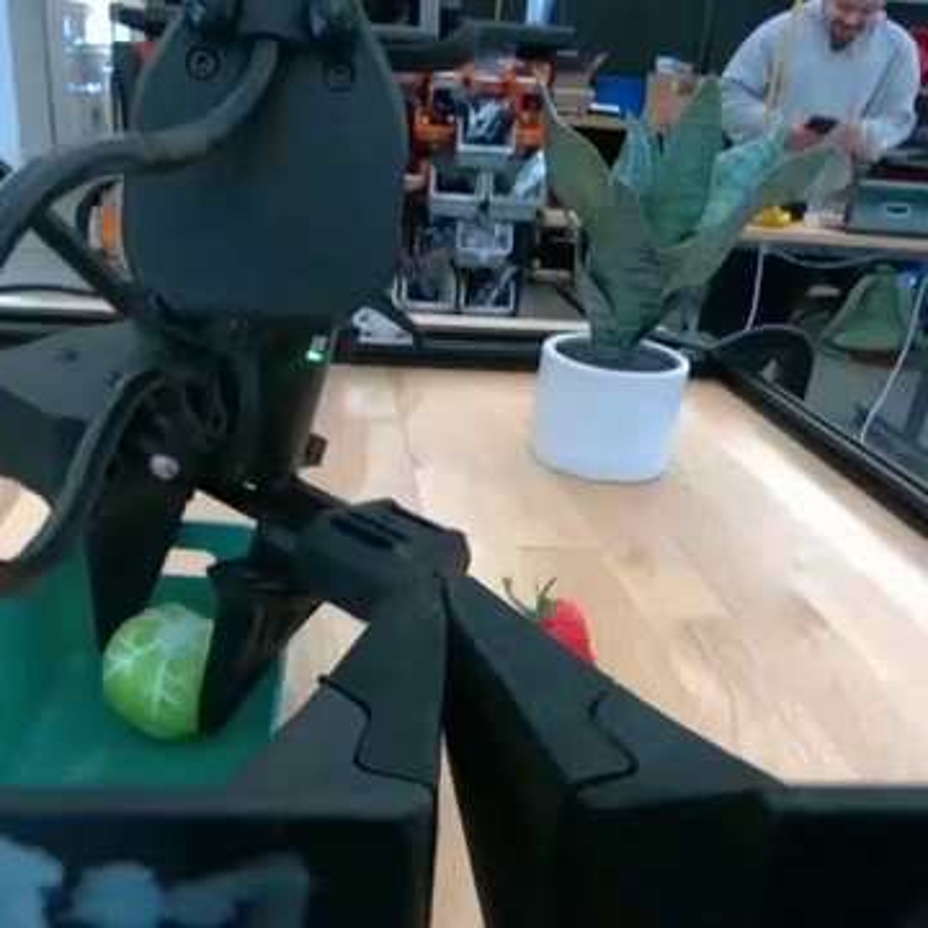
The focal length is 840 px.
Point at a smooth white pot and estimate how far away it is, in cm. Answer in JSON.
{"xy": [604, 411], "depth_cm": 54.0}
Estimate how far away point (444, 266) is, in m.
2.40
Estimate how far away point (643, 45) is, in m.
4.00
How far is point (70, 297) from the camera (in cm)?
83.0
